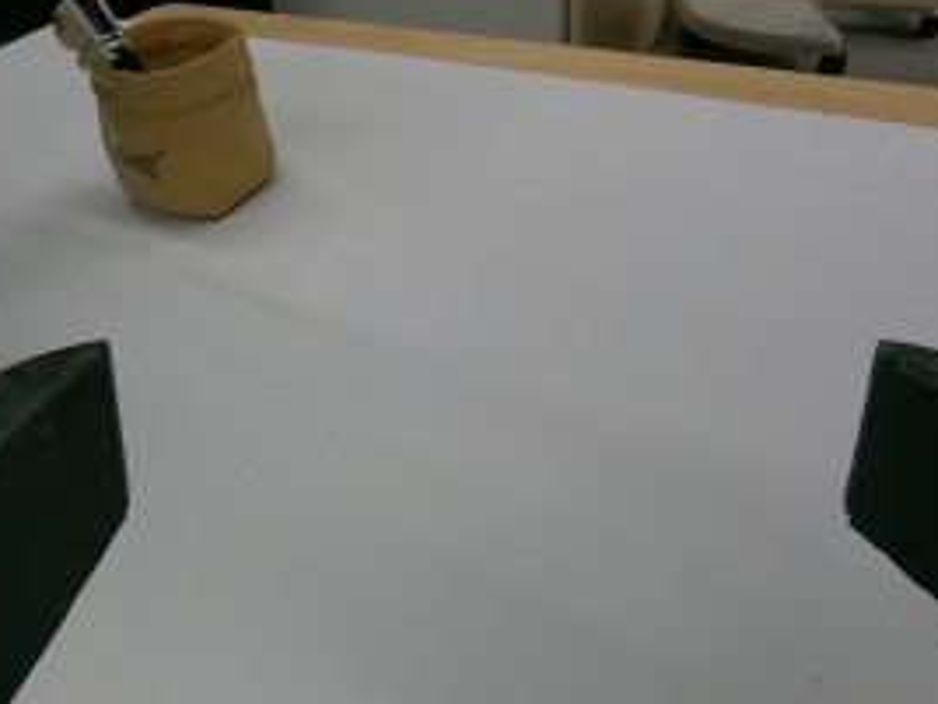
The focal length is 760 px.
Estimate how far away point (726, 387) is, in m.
0.256
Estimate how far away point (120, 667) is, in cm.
20.3
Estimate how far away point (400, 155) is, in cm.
40.4
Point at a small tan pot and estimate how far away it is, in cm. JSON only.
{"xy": [187, 138], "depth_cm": 34.6}
